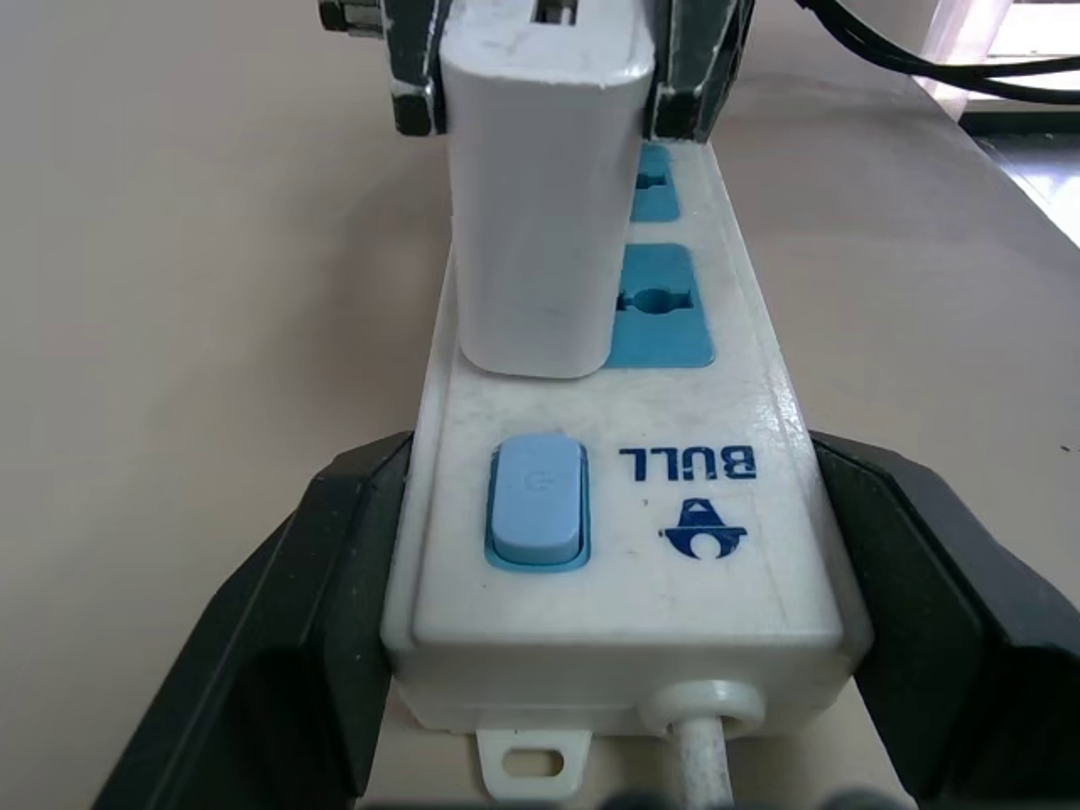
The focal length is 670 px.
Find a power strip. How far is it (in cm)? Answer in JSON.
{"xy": [711, 603], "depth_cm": 7.9}
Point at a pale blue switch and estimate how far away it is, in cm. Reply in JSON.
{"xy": [537, 464], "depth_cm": 8.9}
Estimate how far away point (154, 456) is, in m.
0.12
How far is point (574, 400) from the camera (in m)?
0.10
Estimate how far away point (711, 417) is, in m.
0.10
